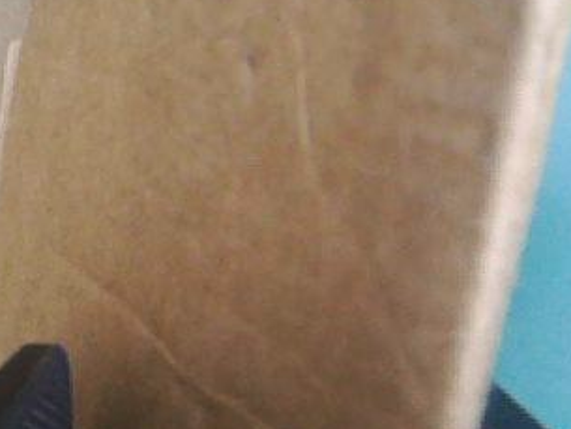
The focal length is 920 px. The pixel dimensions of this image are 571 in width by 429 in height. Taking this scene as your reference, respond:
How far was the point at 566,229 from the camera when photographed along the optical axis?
0.592 ft

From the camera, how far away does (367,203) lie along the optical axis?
83 mm

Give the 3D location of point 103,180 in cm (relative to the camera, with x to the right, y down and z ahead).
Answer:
(-2.6, -0.5, 13.2)

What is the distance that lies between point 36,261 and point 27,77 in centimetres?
3.7

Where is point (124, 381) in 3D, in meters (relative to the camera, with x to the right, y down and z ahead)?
(-0.021, 0.022, 0.122)

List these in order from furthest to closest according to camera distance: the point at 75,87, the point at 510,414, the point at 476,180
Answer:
the point at 75,87 → the point at 510,414 → the point at 476,180

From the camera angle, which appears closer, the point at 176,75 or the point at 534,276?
the point at 176,75

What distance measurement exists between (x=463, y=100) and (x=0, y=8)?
0.133 m

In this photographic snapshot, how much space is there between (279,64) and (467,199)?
28 mm

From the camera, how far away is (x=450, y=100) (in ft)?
0.248

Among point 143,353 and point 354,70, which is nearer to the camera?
point 354,70

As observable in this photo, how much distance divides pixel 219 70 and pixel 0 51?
96mm

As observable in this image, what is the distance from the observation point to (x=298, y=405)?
0.296 ft

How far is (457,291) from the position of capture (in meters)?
0.075

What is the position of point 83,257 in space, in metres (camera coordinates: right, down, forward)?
(-0.030, 0.006, 0.138)

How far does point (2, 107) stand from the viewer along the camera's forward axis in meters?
0.185

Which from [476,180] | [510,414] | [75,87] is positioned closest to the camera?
[476,180]

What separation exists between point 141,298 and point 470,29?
62 mm

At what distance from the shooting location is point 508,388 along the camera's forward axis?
0.188m

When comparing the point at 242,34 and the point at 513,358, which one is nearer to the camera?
the point at 242,34

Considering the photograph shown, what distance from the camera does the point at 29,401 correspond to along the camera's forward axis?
10.1cm

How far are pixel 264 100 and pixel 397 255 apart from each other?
2.5 cm

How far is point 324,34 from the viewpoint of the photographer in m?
0.088
